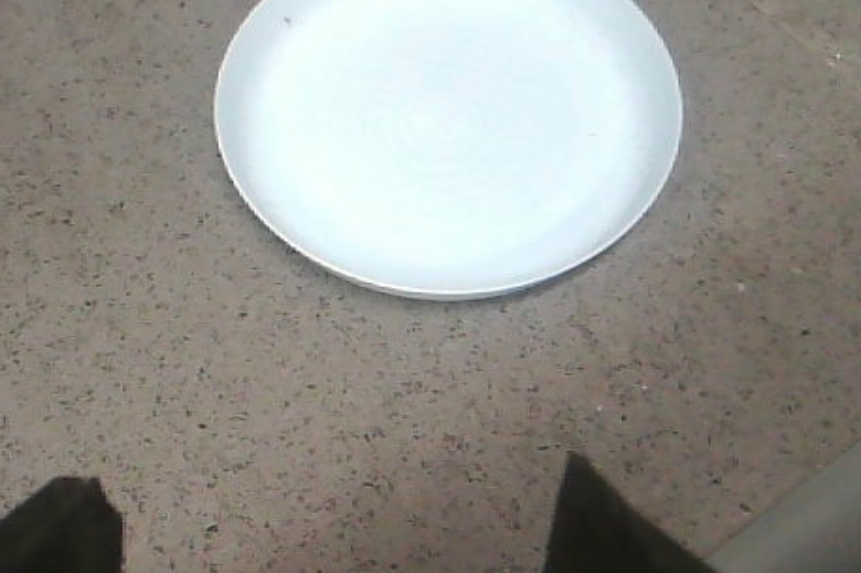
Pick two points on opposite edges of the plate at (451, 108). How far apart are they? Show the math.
Physical span: about 18.3 cm
Edges: (215, 114), (681, 114)
Apparent span = 681 - 215 = 466 px
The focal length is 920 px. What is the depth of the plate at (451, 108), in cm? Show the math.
Depth = focal length * physical span / apparent span = 920 * 18.3 / 466 = 36.1 cm
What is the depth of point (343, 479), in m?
0.316
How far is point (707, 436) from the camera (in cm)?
31.8
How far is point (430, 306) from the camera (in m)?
0.346
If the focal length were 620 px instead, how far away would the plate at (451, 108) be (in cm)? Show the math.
Depth = focal length * physical span / apparent span = 620 * 18.3 / 466 = 24.3 cm
